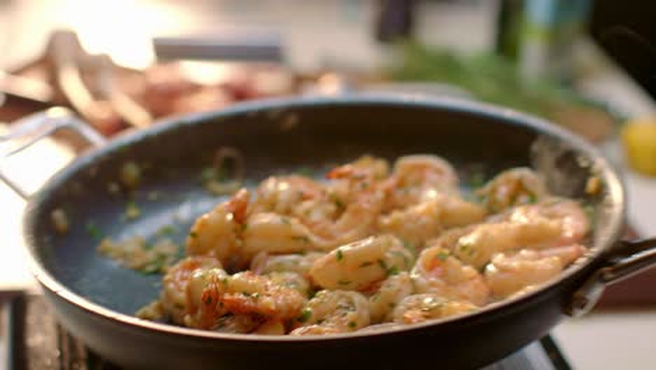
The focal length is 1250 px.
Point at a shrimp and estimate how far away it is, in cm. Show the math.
Position in the image: (238, 297)
Edge pixels: (188, 297), (304, 299)
Size in the image = √((304 - 188)² + (299 - 297)²) = 116 px
Actual size ≈ 5.4 cm
Distance from the camera = focal length × actual size / size in the image = 1250 × 5.4 / 116 = 58.2 cm
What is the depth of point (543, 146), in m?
0.70
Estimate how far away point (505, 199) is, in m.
0.68
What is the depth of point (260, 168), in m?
0.75
